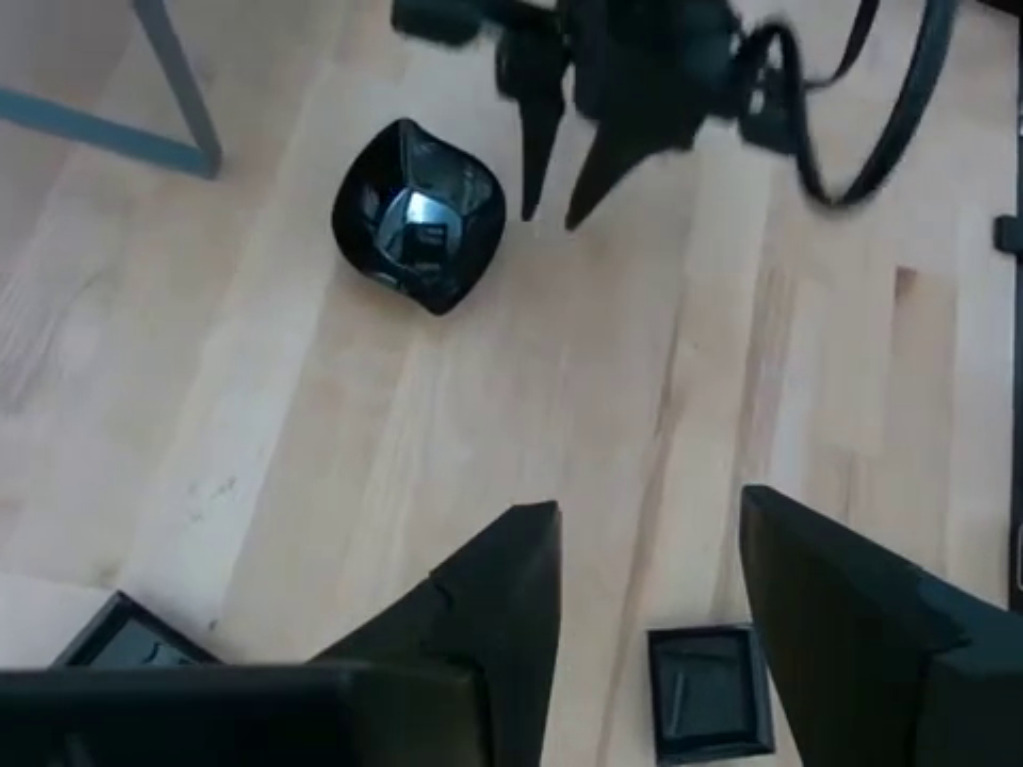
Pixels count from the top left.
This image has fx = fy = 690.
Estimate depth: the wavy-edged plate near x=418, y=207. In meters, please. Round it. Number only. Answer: 0.34
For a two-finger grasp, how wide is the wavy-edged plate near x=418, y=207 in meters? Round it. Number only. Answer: 0.08
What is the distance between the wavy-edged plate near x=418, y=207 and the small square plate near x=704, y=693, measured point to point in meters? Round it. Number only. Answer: 0.28
